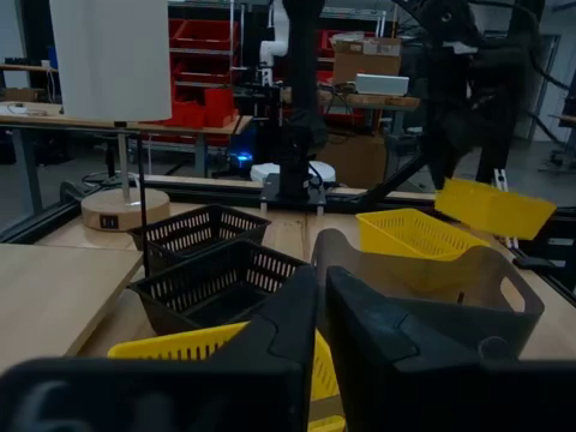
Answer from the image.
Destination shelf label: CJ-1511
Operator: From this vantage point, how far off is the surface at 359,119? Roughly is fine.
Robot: About 2700 millimeters.
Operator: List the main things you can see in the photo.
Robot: There are plastic baskets, a grey bin, a lamp with a white shade, a wooden table, robot arms and shelves of bins.
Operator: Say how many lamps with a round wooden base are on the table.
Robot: There is one lamp with a round wooden base.
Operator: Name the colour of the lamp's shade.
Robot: White
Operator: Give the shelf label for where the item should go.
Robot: CJ-1511
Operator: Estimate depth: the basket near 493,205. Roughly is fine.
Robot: About 532 millimeters.
